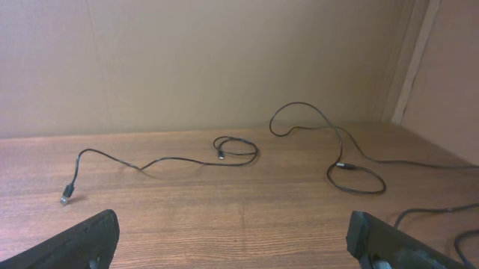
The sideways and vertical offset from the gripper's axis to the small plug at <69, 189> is 27cm to the left and 17cm down.
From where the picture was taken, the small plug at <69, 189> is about 38cm away.
